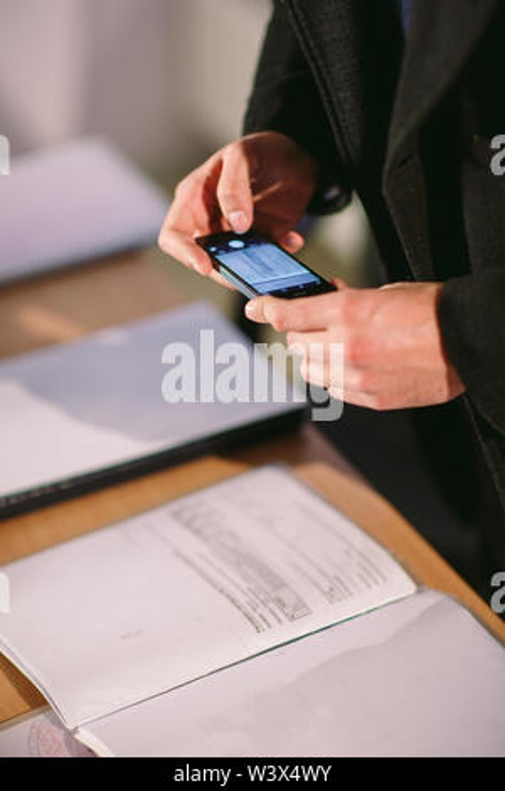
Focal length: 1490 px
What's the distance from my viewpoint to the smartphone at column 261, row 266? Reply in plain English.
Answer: Maybe 45.6 in.
